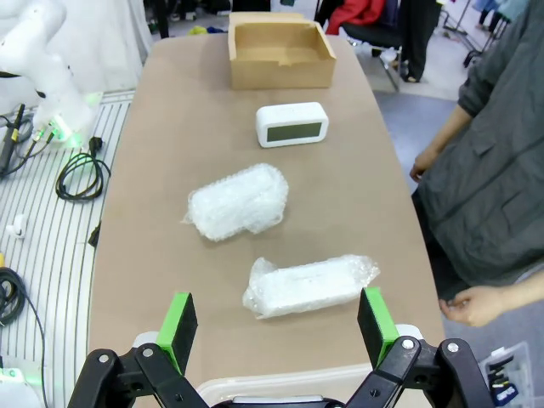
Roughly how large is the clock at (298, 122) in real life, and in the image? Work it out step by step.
Actual span: about 14.1 cm
Edge pixels: (256, 127), (328, 120)
Span in the image = sqrt((328 - 256)^2 + (127 - 120)^2) = 72 px
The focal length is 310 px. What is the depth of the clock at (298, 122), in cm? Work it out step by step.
Depth = focal length * actual span / span in the image = 310 * 14.1 / 72 = 60.7 cm
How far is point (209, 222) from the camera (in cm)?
45.5
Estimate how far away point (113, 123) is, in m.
0.81
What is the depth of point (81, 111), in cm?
75.9
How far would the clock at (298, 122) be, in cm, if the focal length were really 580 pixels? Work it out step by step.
Depth = focal length * actual span / span in the image = 580 * 14.1 / 72 = 113.6 cm
